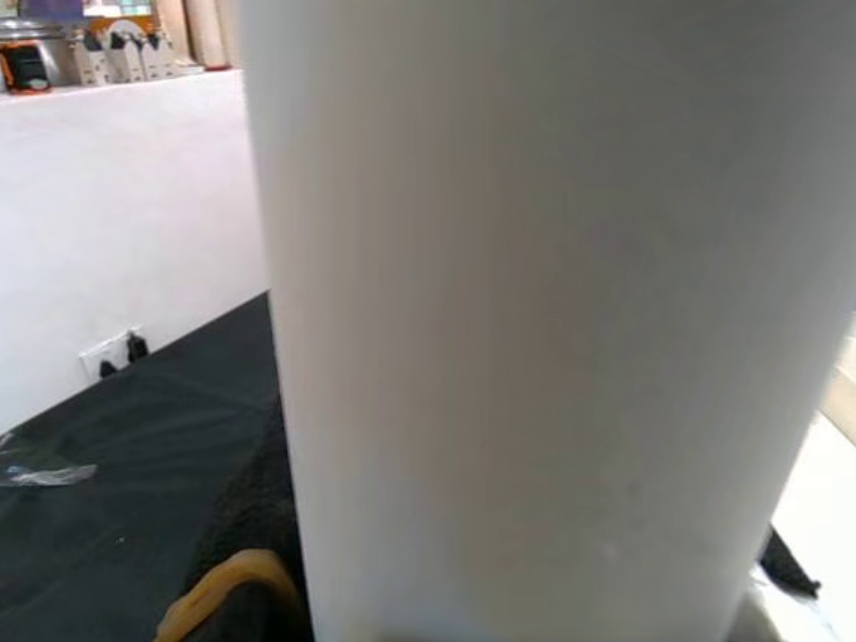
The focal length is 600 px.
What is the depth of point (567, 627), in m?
0.063
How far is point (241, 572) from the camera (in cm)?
7.0
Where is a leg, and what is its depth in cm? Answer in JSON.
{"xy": [523, 329], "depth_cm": 4.8}
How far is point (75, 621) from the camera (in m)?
0.302
